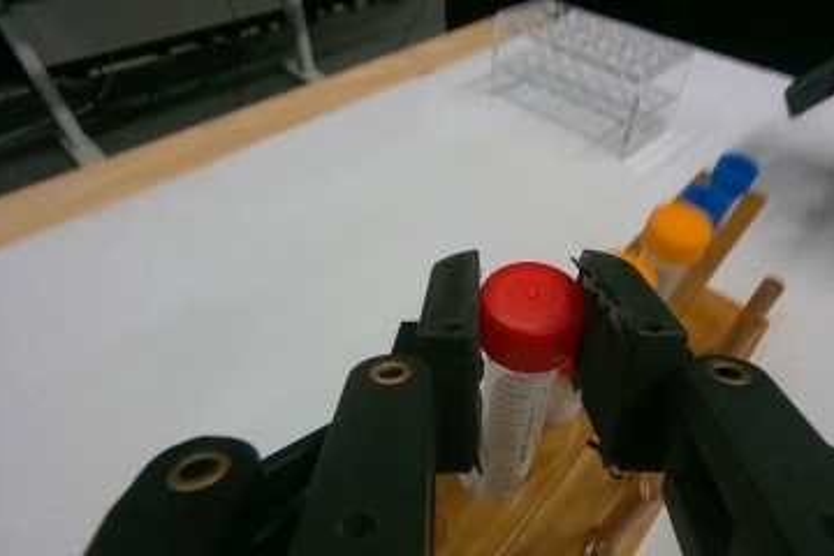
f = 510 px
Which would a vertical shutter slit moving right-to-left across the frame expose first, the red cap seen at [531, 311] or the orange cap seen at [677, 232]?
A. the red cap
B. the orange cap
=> B
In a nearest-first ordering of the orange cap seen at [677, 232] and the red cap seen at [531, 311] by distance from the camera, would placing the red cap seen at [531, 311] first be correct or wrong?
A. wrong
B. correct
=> B
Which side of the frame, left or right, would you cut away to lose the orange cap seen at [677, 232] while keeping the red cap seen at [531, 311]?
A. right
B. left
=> A
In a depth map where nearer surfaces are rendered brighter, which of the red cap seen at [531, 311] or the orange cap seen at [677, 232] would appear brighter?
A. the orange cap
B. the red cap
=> B
